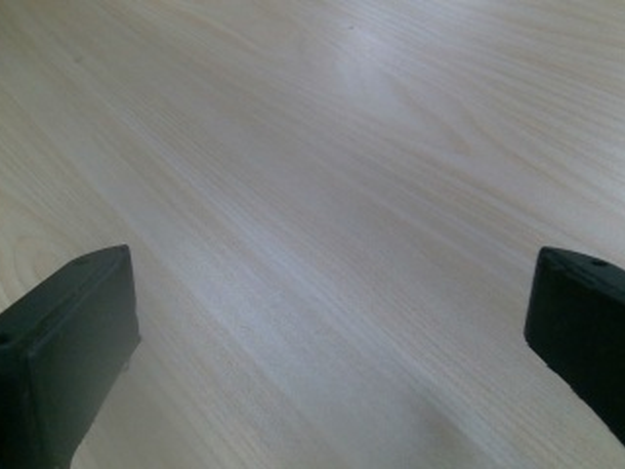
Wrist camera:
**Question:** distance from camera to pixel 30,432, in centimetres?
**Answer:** 6.0 centimetres

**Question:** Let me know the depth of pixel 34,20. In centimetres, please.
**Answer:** 26.7 centimetres

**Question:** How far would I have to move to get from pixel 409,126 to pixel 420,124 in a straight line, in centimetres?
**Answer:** 0.6 centimetres

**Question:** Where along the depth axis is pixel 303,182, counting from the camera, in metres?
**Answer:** 0.186 metres

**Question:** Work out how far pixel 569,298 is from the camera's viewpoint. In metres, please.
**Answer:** 0.084 metres

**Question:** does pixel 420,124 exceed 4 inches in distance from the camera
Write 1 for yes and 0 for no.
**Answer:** 1

